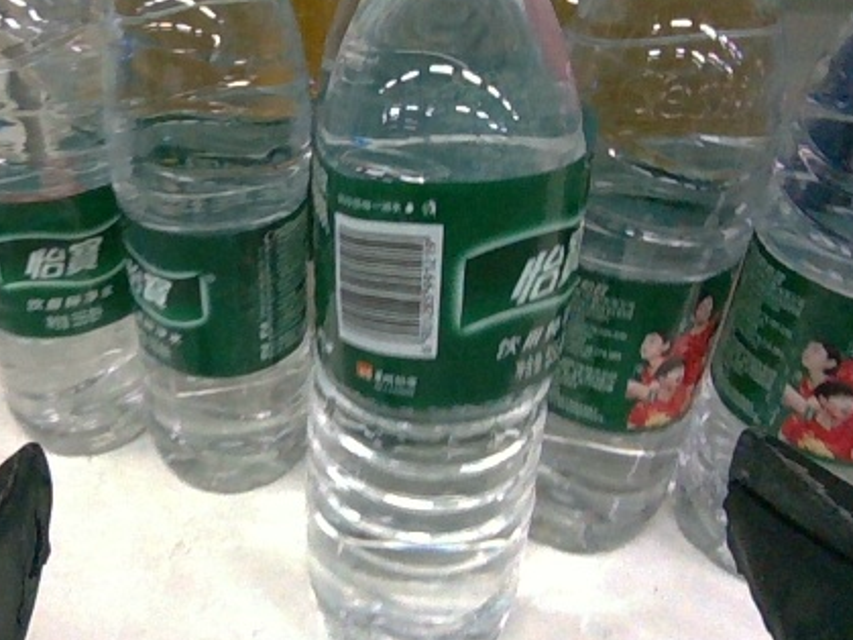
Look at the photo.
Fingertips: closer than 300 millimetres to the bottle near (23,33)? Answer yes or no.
yes
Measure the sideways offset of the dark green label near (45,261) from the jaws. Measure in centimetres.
left: 10.0 centimetres
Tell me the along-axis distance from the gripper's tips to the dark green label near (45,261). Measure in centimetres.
approx. 16.2 centimetres
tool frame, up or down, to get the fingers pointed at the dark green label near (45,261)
down
